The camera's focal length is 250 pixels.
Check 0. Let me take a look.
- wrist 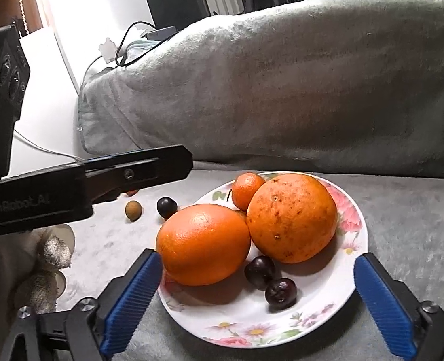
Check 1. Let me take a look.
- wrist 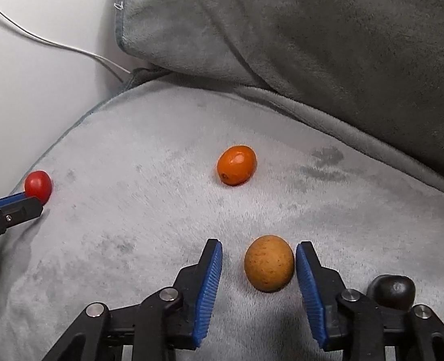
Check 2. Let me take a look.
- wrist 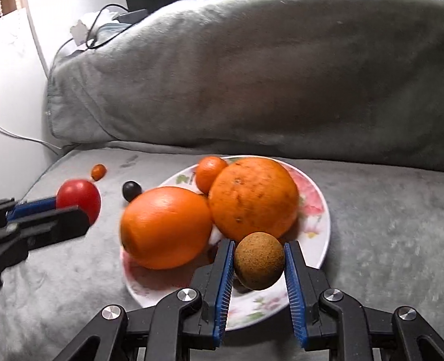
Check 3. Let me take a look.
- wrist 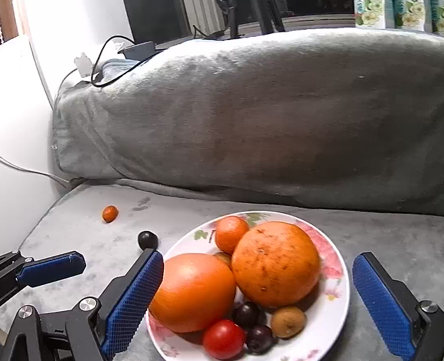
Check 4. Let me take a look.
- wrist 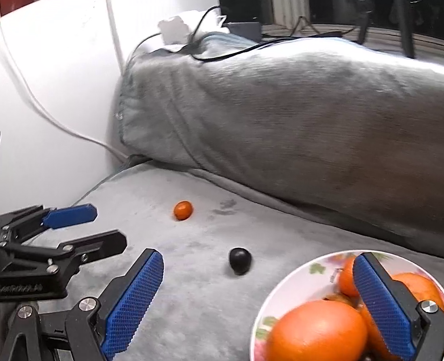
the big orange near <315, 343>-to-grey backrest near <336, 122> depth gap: 8.7 cm.
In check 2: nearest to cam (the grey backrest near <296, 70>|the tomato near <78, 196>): The tomato.
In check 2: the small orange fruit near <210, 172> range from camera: 23.0 cm.
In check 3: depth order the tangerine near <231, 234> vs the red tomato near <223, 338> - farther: The tangerine.
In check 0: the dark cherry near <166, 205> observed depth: 30.5 cm.
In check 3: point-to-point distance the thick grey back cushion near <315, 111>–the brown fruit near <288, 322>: 18.4 cm.
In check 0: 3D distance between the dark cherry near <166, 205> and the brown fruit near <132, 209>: 6.4 cm.
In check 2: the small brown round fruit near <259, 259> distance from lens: 10.5 cm.
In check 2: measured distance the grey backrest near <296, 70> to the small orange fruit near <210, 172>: 12.9 cm.
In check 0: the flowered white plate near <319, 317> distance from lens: 12.6 cm.
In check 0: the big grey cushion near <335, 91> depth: 21.3 cm.
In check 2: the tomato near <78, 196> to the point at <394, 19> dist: 27.8 cm.
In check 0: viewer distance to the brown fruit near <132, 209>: 33.3 cm.
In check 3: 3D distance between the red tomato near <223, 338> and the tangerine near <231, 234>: 9.7 cm.
